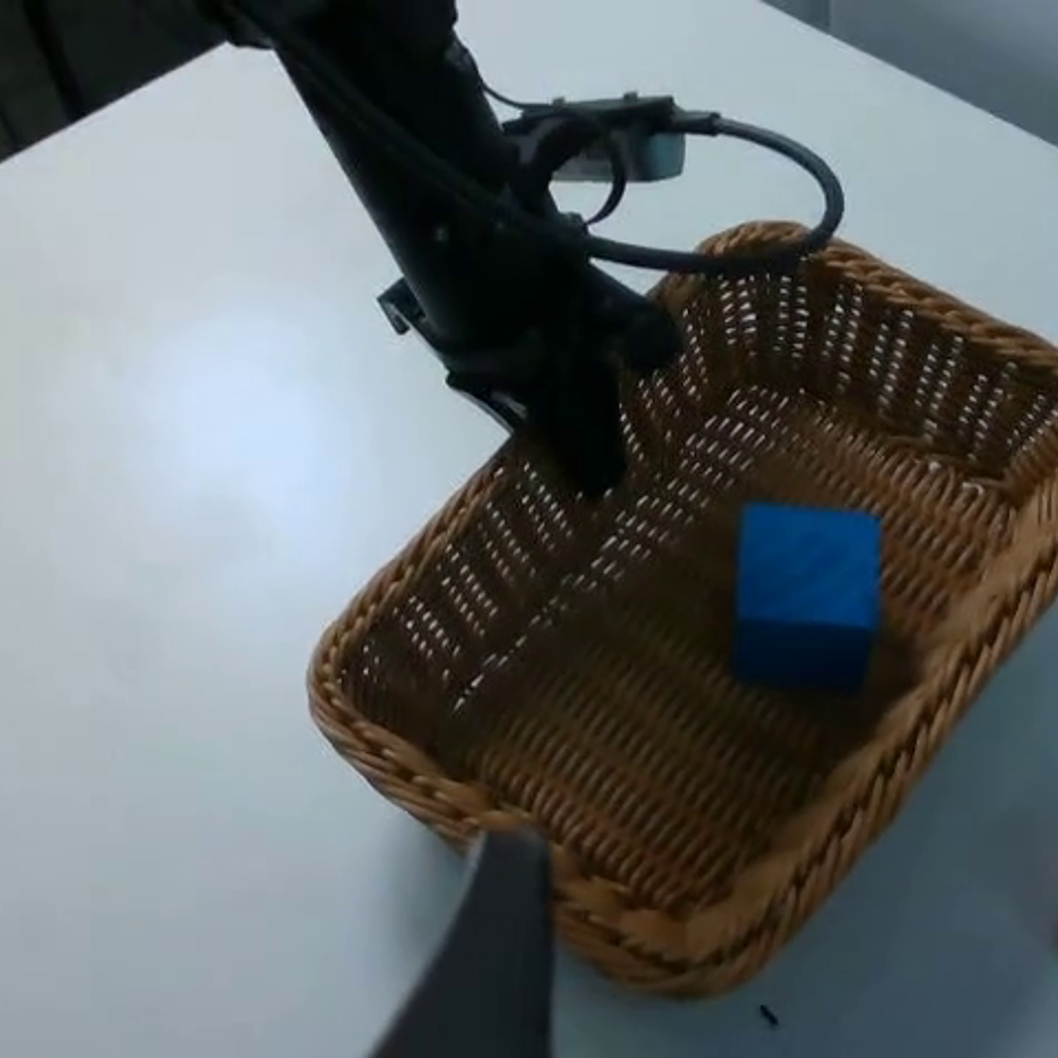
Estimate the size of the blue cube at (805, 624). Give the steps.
True size: about 7.1 cm
Endpoints: (803, 689), (811, 507)
Size in pixels = sqrt((811 - 803)^2 + (689 - 507)^2) = 182 px
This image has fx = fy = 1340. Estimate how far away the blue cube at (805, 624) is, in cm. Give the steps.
Depth = focal length * true size / size in pixels = 1340 * 7.1 / 182 = 52.3 cm
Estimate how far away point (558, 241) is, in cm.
45.4
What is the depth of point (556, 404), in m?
0.506
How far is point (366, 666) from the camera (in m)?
0.501
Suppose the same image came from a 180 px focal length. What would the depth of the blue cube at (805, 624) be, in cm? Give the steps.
Depth = focal length * true size / size in pixels = 180 * 7.1 / 182 = 7.0 cm
